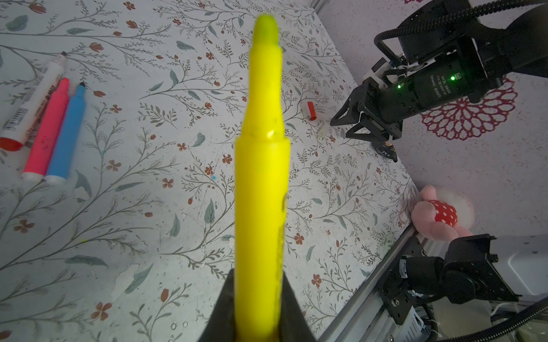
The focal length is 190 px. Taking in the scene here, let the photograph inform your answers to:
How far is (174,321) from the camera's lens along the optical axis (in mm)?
205

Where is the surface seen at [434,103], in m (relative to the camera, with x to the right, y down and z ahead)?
(0.246, -0.085, 0.266)

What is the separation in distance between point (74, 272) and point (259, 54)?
252 millimetres

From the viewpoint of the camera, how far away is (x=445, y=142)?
1.752 ft

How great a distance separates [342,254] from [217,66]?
1.310 feet

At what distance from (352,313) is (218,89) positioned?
0.422 m

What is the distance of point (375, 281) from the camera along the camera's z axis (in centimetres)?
36.0

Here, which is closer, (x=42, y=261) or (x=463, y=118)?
(x=42, y=261)

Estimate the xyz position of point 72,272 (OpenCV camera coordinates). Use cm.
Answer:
(-17.7, 9.3, 18.3)

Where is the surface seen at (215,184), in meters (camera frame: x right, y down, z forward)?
(-0.062, 0.021, 0.280)

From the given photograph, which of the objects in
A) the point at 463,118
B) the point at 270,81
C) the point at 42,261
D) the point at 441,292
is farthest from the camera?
the point at 463,118

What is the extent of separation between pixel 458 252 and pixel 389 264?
0.112m

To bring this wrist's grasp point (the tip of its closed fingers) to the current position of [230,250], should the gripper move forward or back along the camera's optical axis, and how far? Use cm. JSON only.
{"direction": "forward", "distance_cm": 16.3}

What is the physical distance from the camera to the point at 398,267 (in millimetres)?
388

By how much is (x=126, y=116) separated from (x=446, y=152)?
29.94 inches

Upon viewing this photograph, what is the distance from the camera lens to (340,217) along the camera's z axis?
1.234 feet

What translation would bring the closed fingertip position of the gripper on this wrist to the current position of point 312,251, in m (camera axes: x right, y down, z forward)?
(0.092, 0.078, 0.224)

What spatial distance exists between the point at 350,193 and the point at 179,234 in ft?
1.146

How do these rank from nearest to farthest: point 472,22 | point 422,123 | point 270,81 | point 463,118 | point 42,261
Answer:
point 270,81 → point 42,261 → point 472,22 → point 463,118 → point 422,123

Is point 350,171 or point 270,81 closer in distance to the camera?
point 270,81

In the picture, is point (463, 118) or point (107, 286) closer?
point (107, 286)

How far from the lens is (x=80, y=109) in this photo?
0.226 meters

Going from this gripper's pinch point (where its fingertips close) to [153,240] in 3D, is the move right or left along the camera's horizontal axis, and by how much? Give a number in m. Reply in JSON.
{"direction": "left", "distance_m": 0.119}

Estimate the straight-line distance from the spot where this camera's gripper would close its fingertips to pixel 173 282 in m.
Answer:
0.169

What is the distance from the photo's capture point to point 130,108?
0.861ft

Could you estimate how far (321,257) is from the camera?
0.323 metres

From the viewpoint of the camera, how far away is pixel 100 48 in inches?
10.73
